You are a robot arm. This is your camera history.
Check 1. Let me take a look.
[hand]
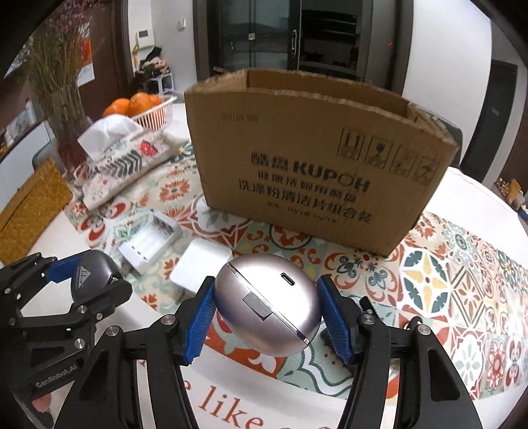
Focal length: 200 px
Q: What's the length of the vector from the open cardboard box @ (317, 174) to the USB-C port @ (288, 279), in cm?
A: approximately 9.5 centimeters
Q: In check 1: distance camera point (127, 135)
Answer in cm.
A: approximately 27.8 centimeters
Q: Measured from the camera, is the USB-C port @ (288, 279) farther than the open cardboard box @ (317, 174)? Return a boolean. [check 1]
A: false
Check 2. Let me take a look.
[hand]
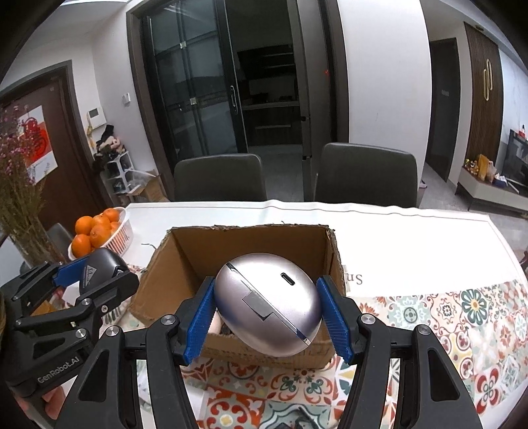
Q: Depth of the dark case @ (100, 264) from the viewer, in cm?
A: approximately 11.5 centimeters
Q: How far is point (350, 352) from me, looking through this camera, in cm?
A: approximately 6.1 centimeters
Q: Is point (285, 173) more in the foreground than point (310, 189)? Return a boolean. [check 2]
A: false
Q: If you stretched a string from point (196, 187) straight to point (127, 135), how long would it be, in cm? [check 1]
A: approximately 18.6 centimeters
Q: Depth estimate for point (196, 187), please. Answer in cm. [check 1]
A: approximately 28.1 centimeters
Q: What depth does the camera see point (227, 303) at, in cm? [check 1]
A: approximately 9.1 centimeters
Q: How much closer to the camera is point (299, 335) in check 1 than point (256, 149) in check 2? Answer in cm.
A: 311.9 centimeters
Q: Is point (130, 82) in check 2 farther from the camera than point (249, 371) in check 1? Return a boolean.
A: true
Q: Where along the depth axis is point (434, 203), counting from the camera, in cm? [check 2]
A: approximately 162.2 centimeters
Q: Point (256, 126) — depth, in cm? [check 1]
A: approximately 14.1 centimeters
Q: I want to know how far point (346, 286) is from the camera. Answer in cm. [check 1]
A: approximately 18.3 centimeters
